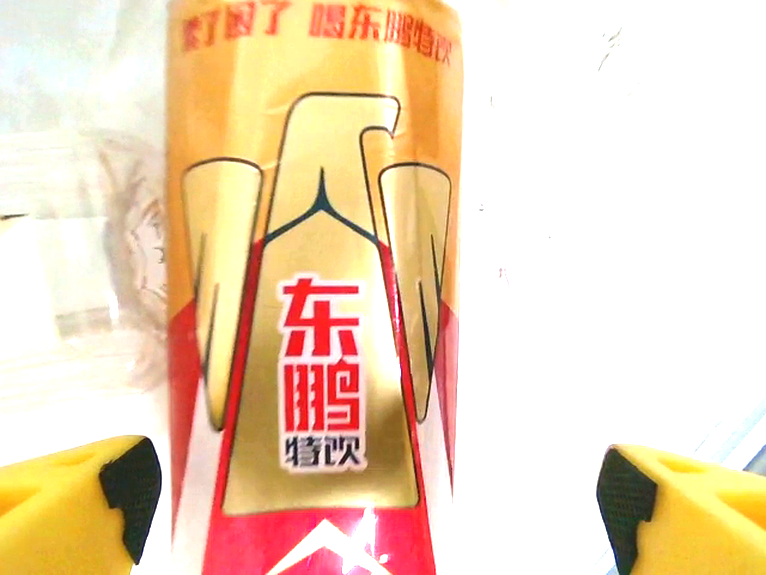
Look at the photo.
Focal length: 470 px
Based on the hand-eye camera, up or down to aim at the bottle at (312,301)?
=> Looks like up.
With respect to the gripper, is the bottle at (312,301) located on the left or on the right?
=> Hmm, left.
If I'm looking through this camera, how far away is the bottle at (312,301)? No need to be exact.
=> I'd estimate 8 cm.
